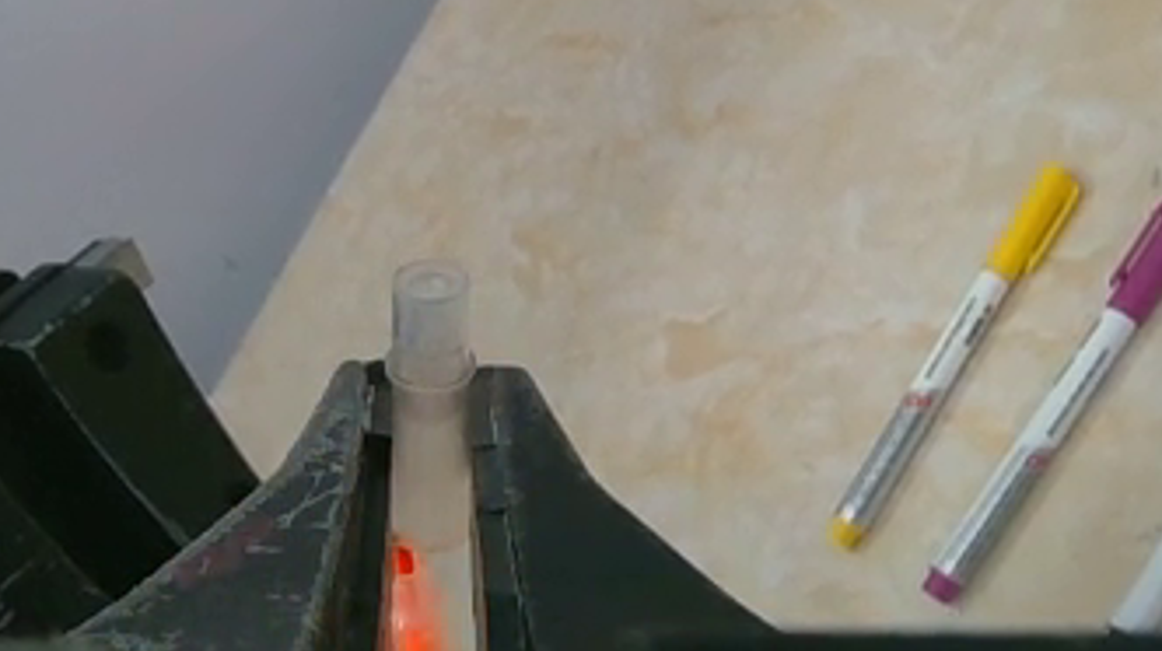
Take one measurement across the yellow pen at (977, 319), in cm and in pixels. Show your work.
Physical size ≈ 13.8 cm
Opposite edges: (840, 544), (1066, 174)
Size in pixels = √((1066 - 840)² + (544 - 174)²) = 434 px
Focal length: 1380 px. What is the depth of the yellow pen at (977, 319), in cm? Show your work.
Depth = focal length · physical size / size in pixels = 1380 · 13.8 / 434 = 43.9 cm
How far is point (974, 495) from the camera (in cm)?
41.2
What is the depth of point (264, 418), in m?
0.721
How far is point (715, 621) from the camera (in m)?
0.081
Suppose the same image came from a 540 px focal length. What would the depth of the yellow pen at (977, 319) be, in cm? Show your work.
Depth = focal length · physical size / size in pixels = 540 · 13.8 / 434 = 17.2 cm
